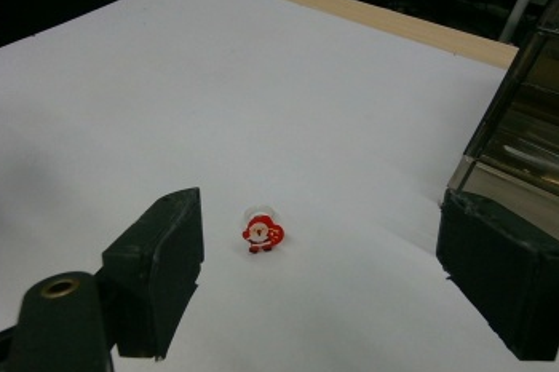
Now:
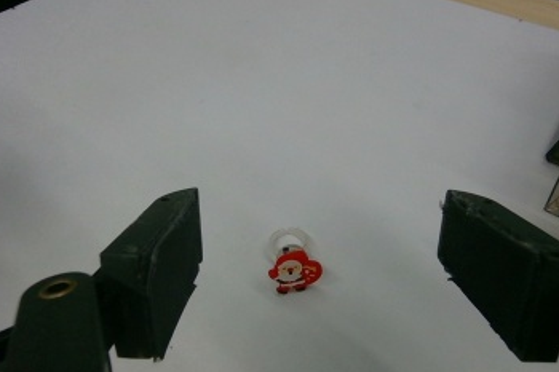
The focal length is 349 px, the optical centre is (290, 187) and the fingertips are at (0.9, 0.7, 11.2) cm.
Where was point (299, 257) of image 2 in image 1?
[266, 221]
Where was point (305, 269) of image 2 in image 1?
[271, 231]
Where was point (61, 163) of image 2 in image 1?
[75, 158]
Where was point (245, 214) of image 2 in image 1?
[226, 196]
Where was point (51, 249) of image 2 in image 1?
[68, 226]
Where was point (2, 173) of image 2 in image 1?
[26, 165]
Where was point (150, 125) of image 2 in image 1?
[151, 130]
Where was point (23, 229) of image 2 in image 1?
[44, 209]
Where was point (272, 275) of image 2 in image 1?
[245, 236]
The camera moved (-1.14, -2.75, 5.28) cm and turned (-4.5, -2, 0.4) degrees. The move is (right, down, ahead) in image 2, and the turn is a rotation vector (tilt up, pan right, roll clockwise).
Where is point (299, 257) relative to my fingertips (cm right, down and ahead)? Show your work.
Match in image 1: (266, 221)
Lens distortion: small
With the camera's turn undone = (266, 221) rotated by (4.5, 2, -0.4) degrees = (278, 194)
Disparity in y = 194 - 257 = -63 px
Pixels from centre = 194 - 187 = 7 px
Depth = (focal length * move down - pixels from centre * move ahead) / disparity = (349 * (-2.75) - 7 * 5.28) / (-63) = (-959.75 - 36.96) / (-63) = -996.71 / (-63) = 15.8 cm
Right of the camera = (x - centre x) * depth / focal length = (299 - 290) * 15.8 / 349 = 0.4 cm
Down from the camera = (y - centre y) * depth / focal length = (257 - 187) * 15.8 / 349 = 3.2 cm
Offset = (right, down, depth) - fingertips = (0.4, 3.2, 15.8) - (0.9, 0.7, 11.2) = (-0.5, 2.5, 4.6) cm
Between the fingers? no
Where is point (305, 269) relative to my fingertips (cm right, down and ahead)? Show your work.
Match in image 1: (271, 231)
Lens distortion: small
With the camera's turn undone = (271, 231) rotated by (4.5, 2, -0.4) degrees = (284, 203)
Disparity in y = 203 - 269 = -66 px
Pixels from centre = 203 - 187 = 16 px
Depth = (focal length * move down - pixels from centre * move ahead) / disparity = (349 * (-2.75) - 16 * 5.28) / (-66) = (-959.75 - 84.48) / (-66) = -1044.23 / (-66) = 15.8 cm
Right of the camera = (x - centre x) * depth / focal length = (305 - 290) * 15.8 / 349 = 0.7 cm
Down from the camera = (y - centre y) * depth / focal length = (269 - 187) * 15.8 / 349 = 3.7 cm
Offset = (right, down, depth) - fingertips = (0.7, 3.7, 15.8) - (0.9, 0.7, 11.2) = (-0.2, 3.0, 4.6) cm
Between the fingers? no
